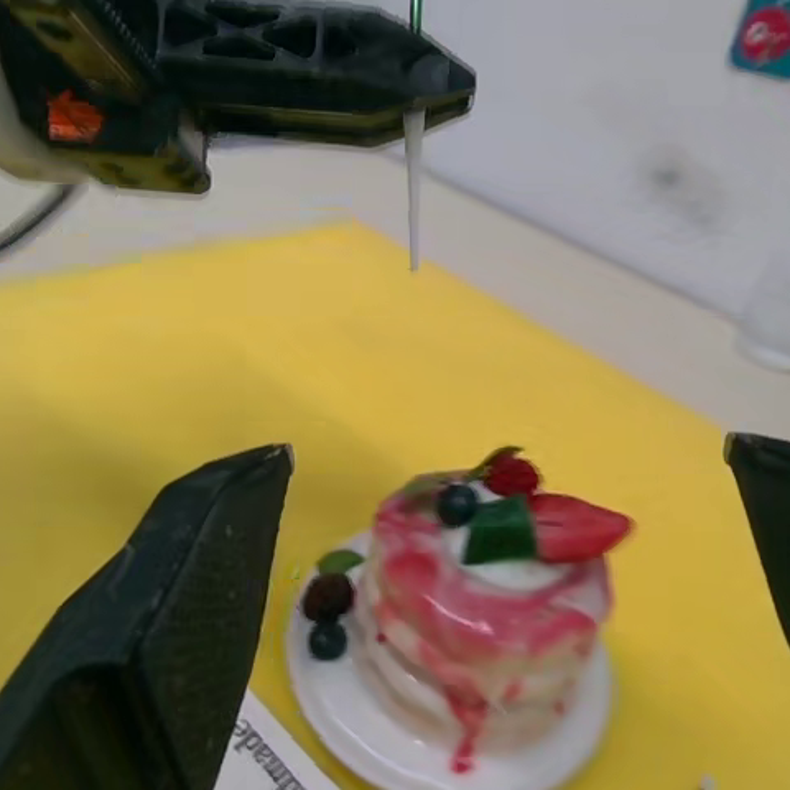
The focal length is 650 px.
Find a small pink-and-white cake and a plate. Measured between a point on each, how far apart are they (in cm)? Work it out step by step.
Small pink-and-white cake: at (484, 585), depth ~ 19.3 cm
Plate: at (343, 711), depth ~ 21.2 cm
Offset in the image plane ~ 6.6 cm
Depth offset = 21.2 - 19.3 = 1.9 cm
Straight-line distance = sqrt(offset in the image plane**2 + depth offset**2) = sqrt(6.6**2 + 1.9**2) = 6.9 cm
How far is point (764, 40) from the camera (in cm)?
63.4
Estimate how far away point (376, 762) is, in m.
0.204
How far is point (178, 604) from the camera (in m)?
0.062
